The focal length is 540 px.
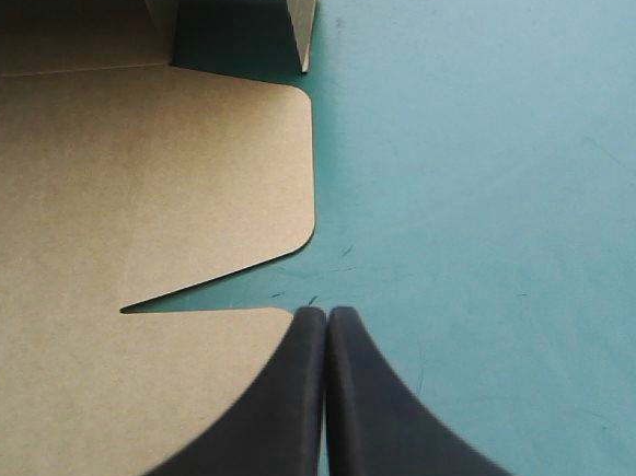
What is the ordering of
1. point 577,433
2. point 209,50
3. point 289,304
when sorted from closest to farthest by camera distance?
point 577,433 < point 289,304 < point 209,50

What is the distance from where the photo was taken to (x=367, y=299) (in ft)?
0.882

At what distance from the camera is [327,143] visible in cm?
31.9

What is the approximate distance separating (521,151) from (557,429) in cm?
15.0

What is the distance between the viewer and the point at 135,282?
279 millimetres

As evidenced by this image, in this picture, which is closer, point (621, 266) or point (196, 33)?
point (621, 266)

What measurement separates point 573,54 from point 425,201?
153 millimetres

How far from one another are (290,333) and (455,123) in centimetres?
25.0

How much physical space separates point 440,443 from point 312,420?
0.018m

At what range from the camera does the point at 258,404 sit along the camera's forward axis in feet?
0.267

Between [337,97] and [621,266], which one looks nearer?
[621,266]

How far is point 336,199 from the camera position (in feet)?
0.981

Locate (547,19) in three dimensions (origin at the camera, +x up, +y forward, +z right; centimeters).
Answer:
(14.9, 36.3, 15.7)

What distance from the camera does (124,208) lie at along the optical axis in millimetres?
302

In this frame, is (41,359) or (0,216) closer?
(41,359)

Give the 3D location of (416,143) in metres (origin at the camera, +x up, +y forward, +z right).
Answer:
(0.055, 0.315, 0.058)

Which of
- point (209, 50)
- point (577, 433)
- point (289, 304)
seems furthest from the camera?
point (209, 50)

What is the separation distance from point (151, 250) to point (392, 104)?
0.549 ft

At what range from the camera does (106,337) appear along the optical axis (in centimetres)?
26.6

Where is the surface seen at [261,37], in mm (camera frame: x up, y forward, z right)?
(139, 368, -39)

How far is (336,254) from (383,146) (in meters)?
0.077

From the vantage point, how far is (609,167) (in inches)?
11.80

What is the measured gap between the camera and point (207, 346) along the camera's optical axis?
26.1cm
